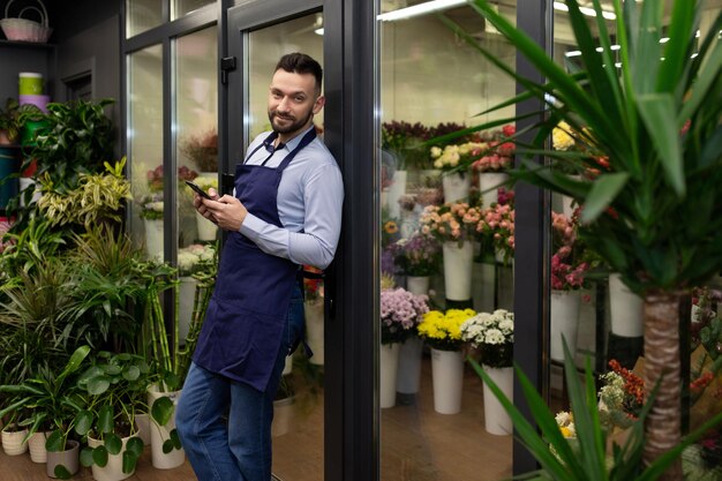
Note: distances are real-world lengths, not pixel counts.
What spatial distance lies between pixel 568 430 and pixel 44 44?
5410mm

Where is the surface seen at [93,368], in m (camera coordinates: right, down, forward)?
(-1.20, 0.57, 3.43)

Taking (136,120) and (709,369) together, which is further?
(136,120)

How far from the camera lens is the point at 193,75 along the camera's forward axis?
398 centimetres

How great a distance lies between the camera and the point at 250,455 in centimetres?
264

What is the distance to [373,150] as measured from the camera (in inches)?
106

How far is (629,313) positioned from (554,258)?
254 millimetres

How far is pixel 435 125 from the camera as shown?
8.29ft

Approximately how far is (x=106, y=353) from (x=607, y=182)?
3.00m

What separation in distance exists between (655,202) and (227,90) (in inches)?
98.6

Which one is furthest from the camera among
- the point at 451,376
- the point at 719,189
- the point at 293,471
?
the point at 293,471

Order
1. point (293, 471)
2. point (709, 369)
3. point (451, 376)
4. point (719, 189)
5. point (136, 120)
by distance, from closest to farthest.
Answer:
point (719, 189)
point (709, 369)
point (451, 376)
point (293, 471)
point (136, 120)

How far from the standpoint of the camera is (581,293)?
2012 millimetres

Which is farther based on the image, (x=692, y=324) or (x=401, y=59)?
(x=401, y=59)

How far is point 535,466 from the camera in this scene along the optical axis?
6.86 feet

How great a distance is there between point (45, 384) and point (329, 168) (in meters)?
1.88

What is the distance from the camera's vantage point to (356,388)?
278 cm

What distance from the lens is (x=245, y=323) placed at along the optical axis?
255 centimetres

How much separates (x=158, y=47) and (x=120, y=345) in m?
1.74

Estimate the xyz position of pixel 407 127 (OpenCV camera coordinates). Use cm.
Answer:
(16, -39, 262)

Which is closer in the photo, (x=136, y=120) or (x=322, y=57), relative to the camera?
(x=322, y=57)

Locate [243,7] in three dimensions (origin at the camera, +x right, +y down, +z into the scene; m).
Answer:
(-0.50, -0.99, 3.27)

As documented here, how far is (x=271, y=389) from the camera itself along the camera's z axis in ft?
8.61
